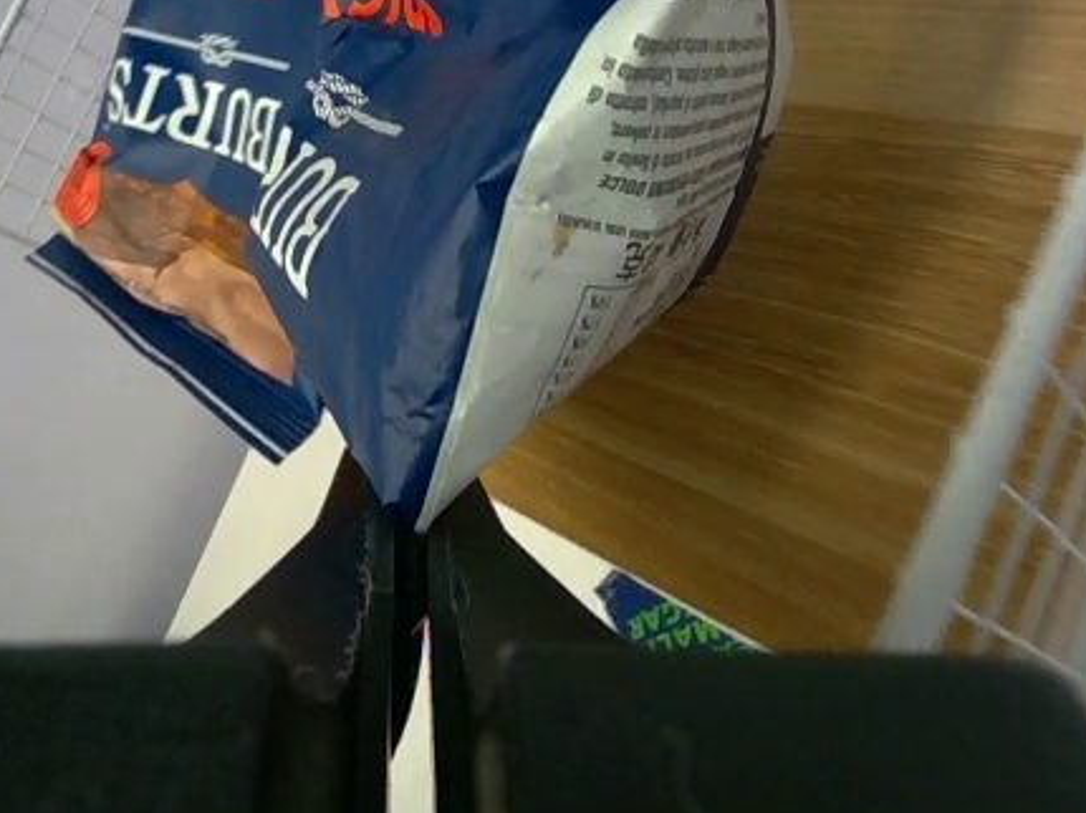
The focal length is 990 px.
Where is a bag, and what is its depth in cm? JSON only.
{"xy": [534, 124], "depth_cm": 9.9}
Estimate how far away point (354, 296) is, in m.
0.12
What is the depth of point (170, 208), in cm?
26.9
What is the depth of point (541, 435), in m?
0.21
